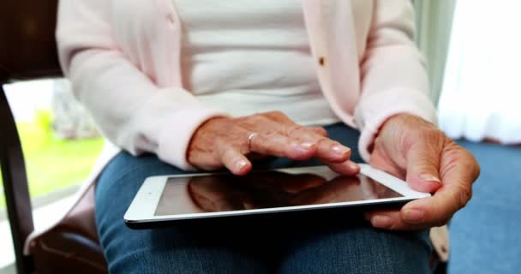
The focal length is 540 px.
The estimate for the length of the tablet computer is 19.6 cm.
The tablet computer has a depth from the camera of 35.8 cm.
